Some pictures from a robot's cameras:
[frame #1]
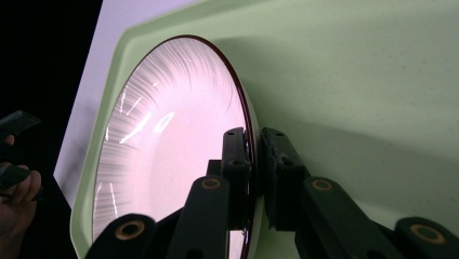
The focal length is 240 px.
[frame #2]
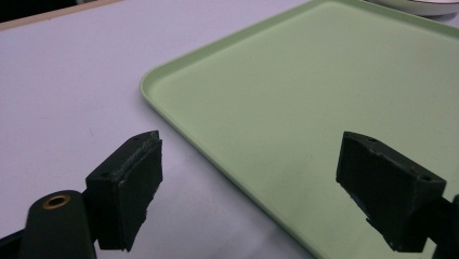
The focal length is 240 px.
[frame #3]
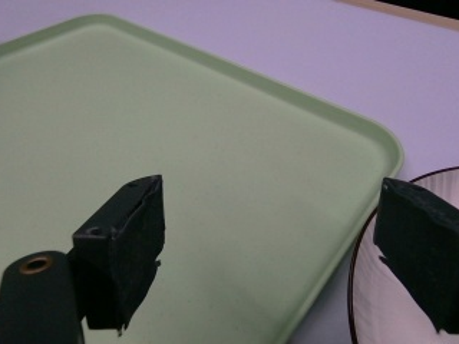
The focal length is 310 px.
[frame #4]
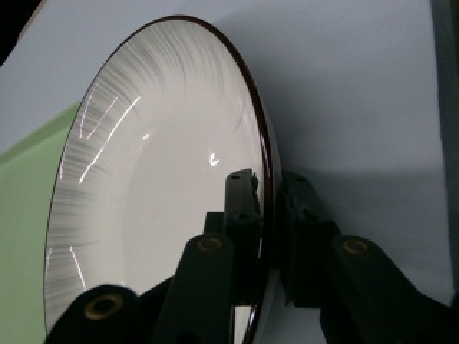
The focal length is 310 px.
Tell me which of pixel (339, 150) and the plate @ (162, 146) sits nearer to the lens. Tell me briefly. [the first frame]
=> Pixel (339, 150) is in front.
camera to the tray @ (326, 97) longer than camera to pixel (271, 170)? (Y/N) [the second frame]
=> Y.
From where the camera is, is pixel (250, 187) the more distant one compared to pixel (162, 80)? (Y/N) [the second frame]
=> N.
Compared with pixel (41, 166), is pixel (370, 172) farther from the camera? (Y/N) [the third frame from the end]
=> N.
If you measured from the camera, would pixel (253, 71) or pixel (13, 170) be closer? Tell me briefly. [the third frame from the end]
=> Pixel (13, 170) is nearer.
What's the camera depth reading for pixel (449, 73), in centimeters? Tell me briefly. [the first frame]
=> Around 7.9 cm.
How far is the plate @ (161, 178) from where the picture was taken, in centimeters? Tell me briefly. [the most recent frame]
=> Depth: 18.0 cm.
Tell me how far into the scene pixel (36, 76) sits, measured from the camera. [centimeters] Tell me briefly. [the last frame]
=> About 42.5 cm.
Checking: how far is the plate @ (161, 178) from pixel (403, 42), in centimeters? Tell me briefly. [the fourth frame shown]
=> It comes to 13.3 cm.
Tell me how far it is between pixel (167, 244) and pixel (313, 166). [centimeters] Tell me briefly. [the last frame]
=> approx 9.3 cm
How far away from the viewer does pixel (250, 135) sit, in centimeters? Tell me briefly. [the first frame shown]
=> Somewhere near 8.9 cm.
